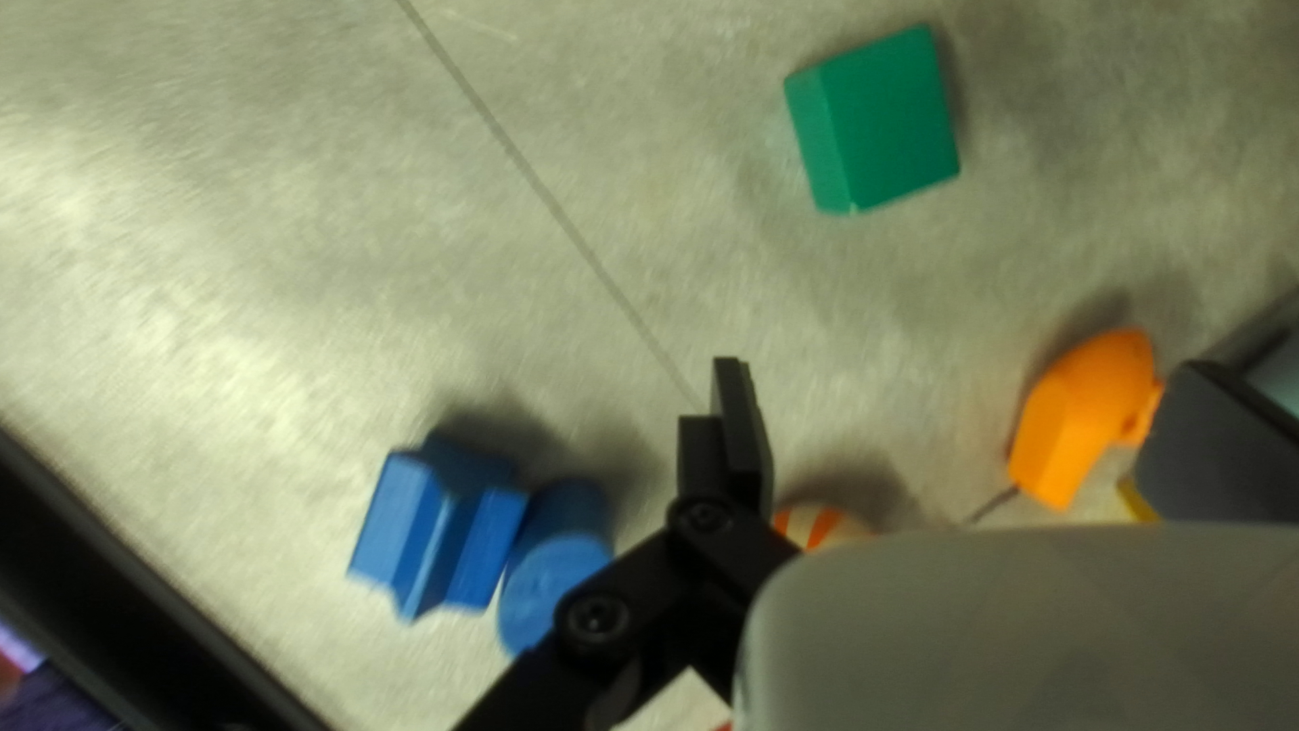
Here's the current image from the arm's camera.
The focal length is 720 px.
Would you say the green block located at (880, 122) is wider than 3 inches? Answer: no
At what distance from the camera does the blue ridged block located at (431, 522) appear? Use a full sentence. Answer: The distance from the camera to the blue ridged block located at (431, 522) comes out to 8 inches.
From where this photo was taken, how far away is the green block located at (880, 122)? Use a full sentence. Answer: Along the camera's viewing axis, the green block located at (880, 122) is 7 inches out.
